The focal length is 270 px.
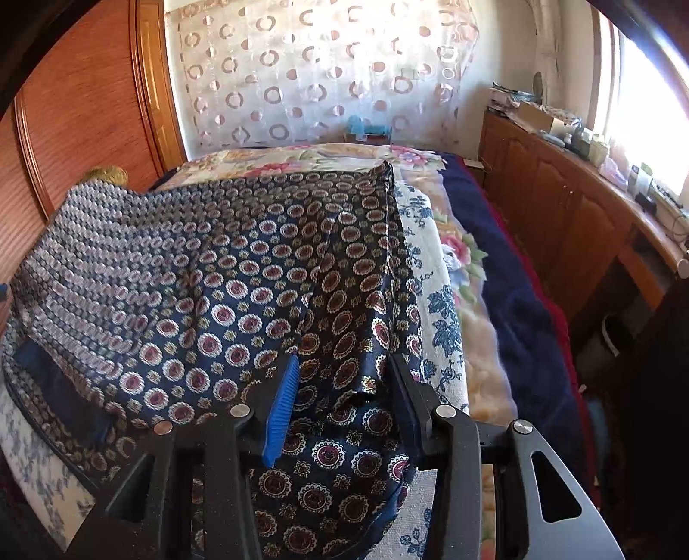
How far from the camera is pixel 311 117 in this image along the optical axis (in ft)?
5.28

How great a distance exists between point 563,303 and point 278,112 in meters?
2.11

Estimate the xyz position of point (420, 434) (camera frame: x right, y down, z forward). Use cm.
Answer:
(2.3, 4.2, 7.0)

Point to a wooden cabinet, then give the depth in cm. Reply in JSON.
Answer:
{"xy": [560, 207], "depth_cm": 85.3}

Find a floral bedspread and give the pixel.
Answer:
(435, 259)

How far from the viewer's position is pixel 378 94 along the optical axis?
1458mm

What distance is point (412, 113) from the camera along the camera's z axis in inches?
59.91

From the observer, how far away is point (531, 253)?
1141 mm

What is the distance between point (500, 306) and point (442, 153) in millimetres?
1128

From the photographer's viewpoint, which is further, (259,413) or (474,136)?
(474,136)

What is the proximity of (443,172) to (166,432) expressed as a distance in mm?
1216

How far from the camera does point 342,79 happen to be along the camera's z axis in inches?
54.71

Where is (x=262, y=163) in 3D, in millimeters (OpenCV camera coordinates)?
(-379, -609, 1099)

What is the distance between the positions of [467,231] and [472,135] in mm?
1444

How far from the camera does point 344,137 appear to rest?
170.9 cm

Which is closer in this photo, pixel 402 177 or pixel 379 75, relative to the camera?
pixel 402 177

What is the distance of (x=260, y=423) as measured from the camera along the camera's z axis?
72 mm

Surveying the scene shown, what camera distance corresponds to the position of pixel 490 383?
1.362 feet

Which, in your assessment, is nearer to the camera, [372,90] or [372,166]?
[372,166]
